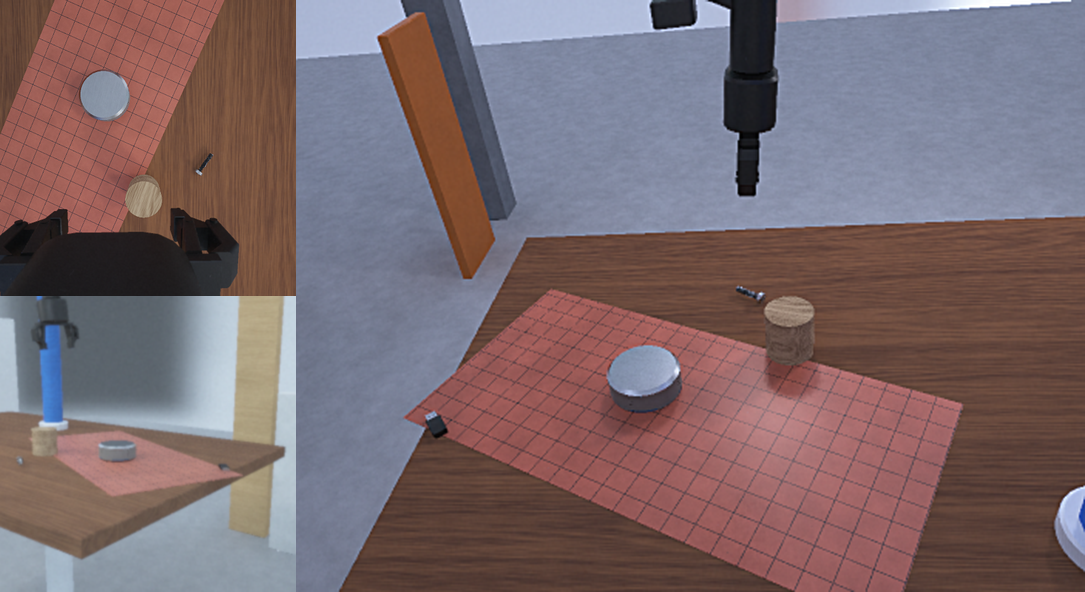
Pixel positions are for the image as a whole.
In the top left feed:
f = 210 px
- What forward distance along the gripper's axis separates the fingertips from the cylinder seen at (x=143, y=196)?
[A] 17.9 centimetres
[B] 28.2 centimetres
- A
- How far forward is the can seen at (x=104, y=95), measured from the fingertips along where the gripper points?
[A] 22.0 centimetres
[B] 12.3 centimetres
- A
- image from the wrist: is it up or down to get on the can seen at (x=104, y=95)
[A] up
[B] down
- A
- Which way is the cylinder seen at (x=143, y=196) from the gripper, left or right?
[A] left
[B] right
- B
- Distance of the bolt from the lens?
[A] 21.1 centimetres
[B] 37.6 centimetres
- B
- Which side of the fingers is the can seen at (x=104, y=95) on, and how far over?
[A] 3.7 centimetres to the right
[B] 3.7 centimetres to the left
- B
